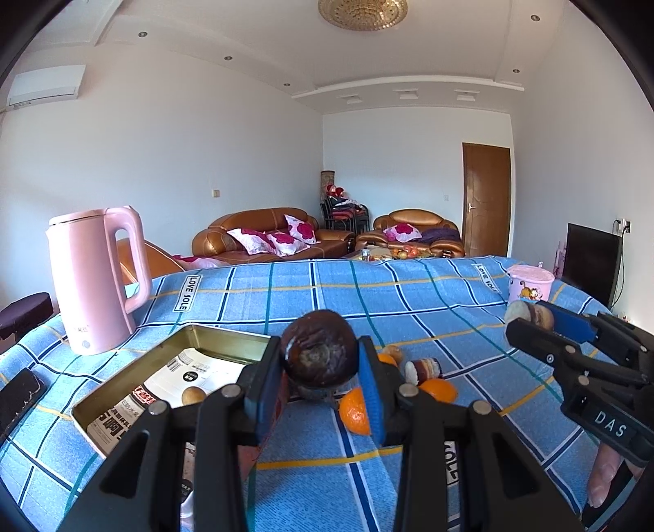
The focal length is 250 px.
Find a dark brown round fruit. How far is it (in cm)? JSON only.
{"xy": [319, 348], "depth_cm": 10.5}
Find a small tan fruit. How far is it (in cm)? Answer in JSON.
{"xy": [193, 395], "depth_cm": 19.2}
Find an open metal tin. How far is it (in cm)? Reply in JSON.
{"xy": [123, 385], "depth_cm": 17.7}
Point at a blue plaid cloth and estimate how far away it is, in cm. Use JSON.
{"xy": [368, 295], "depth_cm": 43.1}
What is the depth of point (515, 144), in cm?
276.0
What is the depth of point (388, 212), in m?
4.153
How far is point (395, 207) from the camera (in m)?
4.078
